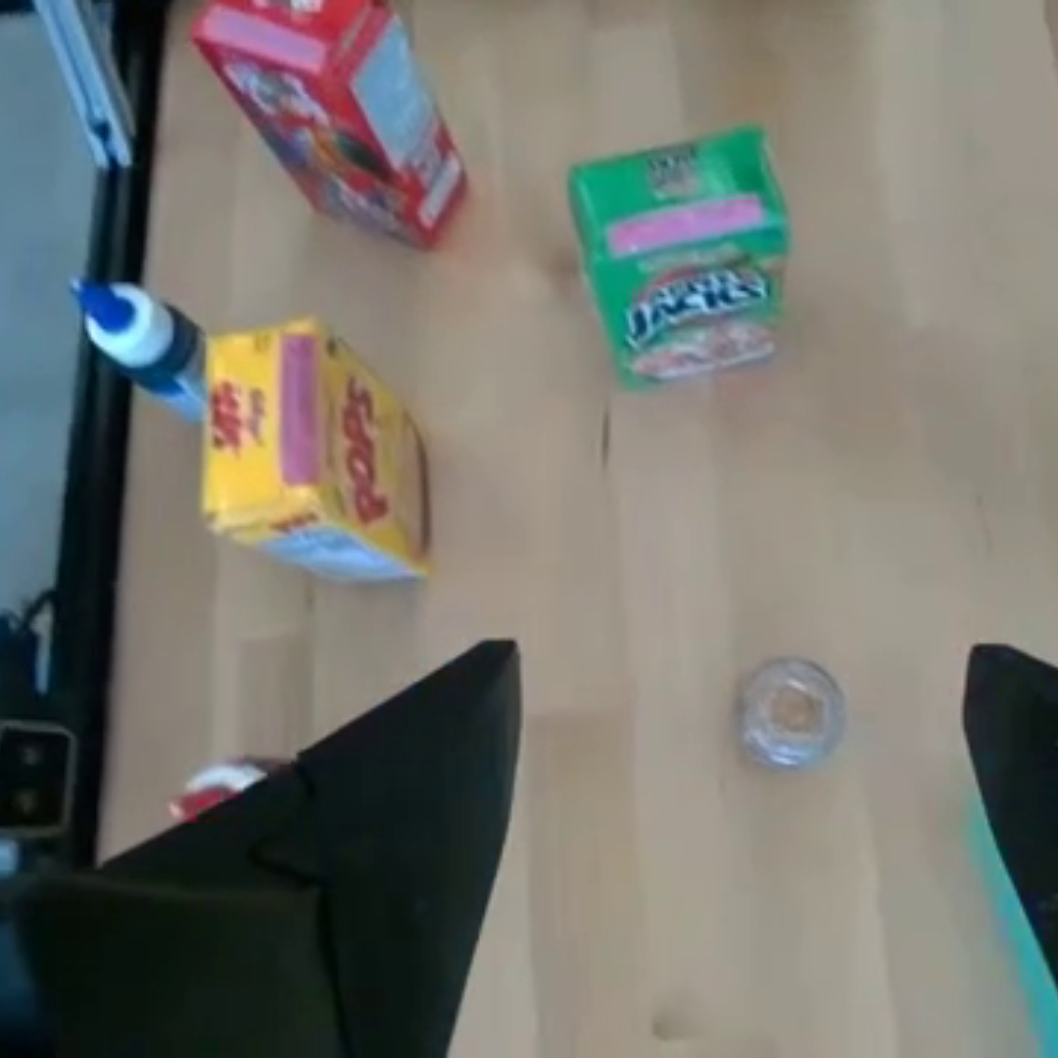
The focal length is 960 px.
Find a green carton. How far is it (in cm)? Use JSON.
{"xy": [677, 207], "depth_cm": 32.9}
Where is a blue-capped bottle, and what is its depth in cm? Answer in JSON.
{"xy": [142, 333], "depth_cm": 36.9}
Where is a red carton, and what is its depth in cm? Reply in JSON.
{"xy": [310, 57], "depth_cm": 36.1}
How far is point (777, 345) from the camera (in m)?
0.448
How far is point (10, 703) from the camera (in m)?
0.386
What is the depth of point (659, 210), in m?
0.329
